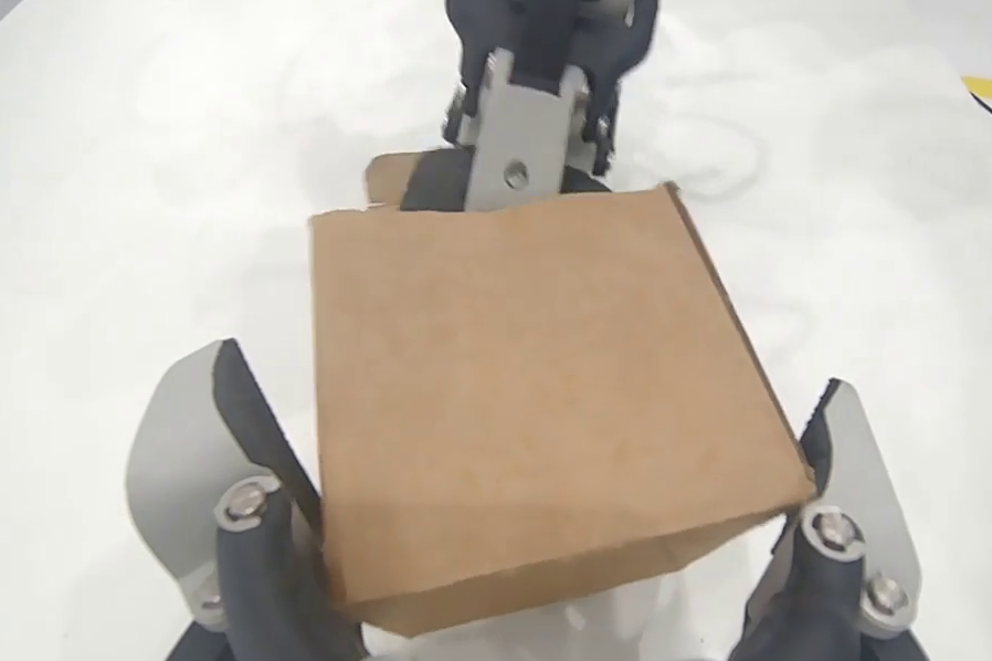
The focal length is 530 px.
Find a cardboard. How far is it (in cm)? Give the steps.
Location: (549, 410)
Edge pixels: (318, 427), (772, 393)
Span in pixels = √((772 - 318)² + (427 - 393)²) = 455 px
Physical span ≈ 8.3 cm
Distance = focal length × physical span / span in pixels = 530 × 8.3 / 455 = 9.7 cm
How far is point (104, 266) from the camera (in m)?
0.200
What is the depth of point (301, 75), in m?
0.270
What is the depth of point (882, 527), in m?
0.087
